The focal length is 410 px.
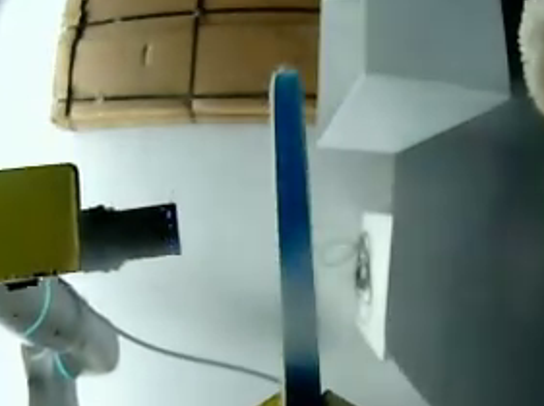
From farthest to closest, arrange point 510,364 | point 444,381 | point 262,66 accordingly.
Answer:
point 262,66, point 444,381, point 510,364

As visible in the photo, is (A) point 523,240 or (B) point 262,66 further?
(B) point 262,66

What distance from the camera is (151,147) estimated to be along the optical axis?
1537mm

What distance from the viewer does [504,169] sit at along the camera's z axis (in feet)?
1.10

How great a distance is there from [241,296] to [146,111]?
2.579 feet

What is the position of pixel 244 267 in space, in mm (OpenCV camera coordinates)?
(-104, 242, 1532)

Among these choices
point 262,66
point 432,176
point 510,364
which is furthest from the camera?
point 262,66

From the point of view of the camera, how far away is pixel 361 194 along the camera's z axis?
1.54 metres

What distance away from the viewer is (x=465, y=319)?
1.297 ft

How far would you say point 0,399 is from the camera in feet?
5.03

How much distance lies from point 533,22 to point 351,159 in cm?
145.3

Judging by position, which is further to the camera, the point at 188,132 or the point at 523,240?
the point at 188,132

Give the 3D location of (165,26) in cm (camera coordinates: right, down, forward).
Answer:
(-41.5, -68.5, 144.0)

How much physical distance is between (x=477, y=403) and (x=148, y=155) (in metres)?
1.44

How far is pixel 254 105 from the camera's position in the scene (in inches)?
56.21

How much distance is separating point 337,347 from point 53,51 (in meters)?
1.76

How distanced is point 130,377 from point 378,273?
1095 mm

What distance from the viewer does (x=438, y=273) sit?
482 mm

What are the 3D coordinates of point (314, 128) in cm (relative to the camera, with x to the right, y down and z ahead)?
(15.3, -27.7, 149.7)

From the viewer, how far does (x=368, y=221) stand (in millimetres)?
1434

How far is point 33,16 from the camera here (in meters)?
1.54

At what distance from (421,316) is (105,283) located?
1348mm

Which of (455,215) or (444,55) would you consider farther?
(455,215)
